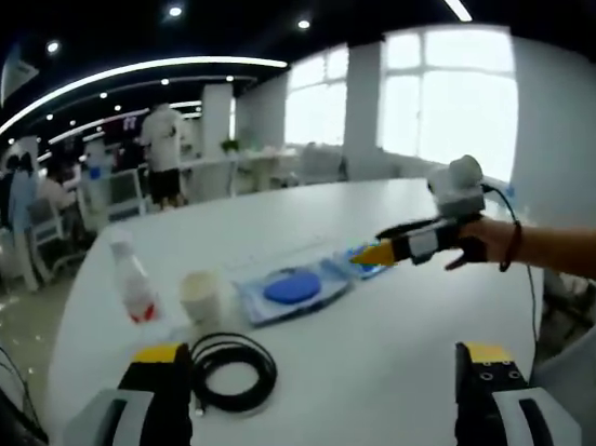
How much distance separates the camera from the blue disc at <298, 286>? Reply in plain English.
Answer: The blue disc at <298, 286> lies at roughly 41.0 centimetres from the camera.
How much distance separates the camera from the bottle at <140, 297>? Reply in plain English.
Answer: The bottle at <140, 297> lies at roughly 21.3 centimetres from the camera.
Does the blue disc at <298, 286> surpass 19 centimetres in width? (Y/N)
Answer: N
From the bottle at <140, 297>, how far is the blue disc at <298, 286>? Reply in plain English.
Answer: The blue disc at <298, 286> lies at a distance from the bottle at <140, 297> of about 26.8 centimetres.
